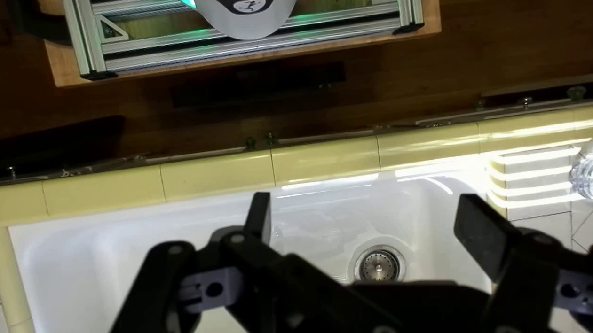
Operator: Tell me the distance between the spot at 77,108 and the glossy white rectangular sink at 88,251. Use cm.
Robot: ~93.3 centimeters
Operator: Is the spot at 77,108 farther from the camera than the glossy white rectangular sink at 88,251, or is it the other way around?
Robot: Looks like the spot at 77,108.
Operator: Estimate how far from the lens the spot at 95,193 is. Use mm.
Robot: Approximately 471 millimeters.
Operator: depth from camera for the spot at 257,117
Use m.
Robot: Looks like 1.306 meters.
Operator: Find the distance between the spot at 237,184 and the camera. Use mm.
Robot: 487 millimeters from the camera.
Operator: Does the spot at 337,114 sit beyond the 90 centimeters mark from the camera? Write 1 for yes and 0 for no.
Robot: 1
